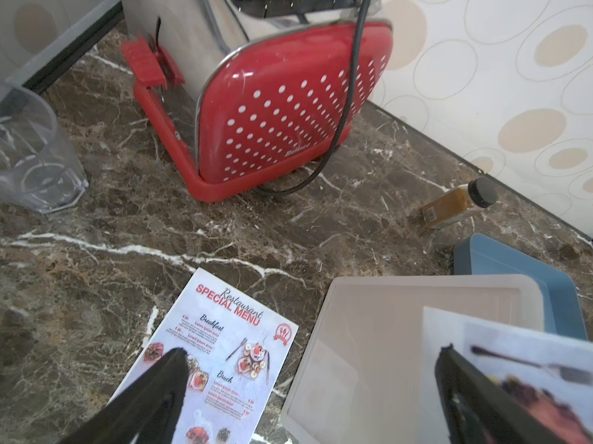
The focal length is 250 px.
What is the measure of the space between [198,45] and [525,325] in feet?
0.951

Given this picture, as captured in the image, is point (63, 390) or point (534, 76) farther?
point (534, 76)

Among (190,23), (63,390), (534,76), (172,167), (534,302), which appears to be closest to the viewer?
(534,302)

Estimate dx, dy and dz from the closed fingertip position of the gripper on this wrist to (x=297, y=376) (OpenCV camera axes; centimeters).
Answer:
(-0.4, 11.7, 19.3)

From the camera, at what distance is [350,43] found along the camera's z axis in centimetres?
22.3

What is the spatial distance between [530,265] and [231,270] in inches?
21.56

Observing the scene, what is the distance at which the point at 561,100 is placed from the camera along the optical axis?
41.8 cm

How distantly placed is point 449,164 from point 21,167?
62.7 centimetres

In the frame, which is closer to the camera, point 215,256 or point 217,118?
point 217,118

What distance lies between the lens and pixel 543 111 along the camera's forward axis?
44.1 centimetres

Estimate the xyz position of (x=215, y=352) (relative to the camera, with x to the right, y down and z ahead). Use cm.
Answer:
(-8.8, 13.4, 27.7)

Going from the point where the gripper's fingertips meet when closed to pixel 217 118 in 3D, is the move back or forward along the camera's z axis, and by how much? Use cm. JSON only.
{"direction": "forward", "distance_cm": 11.1}

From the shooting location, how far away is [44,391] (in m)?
0.232

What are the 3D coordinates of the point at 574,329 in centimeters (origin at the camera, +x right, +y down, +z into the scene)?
(51.3, 18.6, 42.9)

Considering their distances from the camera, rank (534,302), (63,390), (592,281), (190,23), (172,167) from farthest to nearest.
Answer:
(592,281), (172,167), (63,390), (190,23), (534,302)

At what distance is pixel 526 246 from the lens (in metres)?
0.507

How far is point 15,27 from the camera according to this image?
12.85 inches

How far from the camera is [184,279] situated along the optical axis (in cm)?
29.2

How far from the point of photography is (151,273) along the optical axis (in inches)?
11.21

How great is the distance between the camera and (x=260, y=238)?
0.334 metres

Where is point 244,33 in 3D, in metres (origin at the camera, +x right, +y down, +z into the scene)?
(-0.037, -0.128, 0.183)

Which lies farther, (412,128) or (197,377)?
(412,128)

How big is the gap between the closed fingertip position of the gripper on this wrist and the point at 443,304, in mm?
159

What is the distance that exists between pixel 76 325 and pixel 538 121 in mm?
768

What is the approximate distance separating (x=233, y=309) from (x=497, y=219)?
1.809 ft

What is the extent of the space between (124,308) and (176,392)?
0.224 meters

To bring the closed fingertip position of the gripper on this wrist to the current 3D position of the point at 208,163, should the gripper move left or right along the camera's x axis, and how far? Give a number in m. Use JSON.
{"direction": "left", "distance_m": 0.095}
